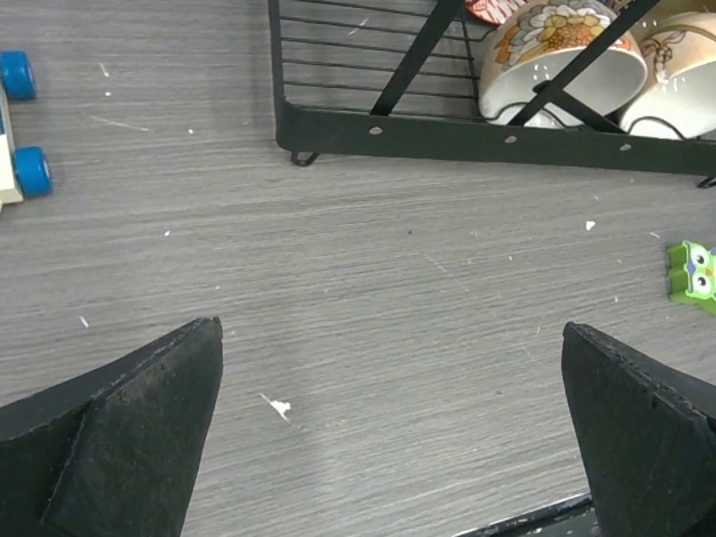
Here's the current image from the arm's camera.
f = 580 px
Which way, and how far, should the hand shift sideways to be centered on the little green owl toy? -> right: 25.2cm
How long is a straight line from the fingertips to the rack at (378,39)? -> 35.4cm
Depth estimate for the tan bowl at (712,59), please. -> 39.1cm
My fingers vs the tan bowl at (712,59): how far apart, left to right? -> right: 21.7cm
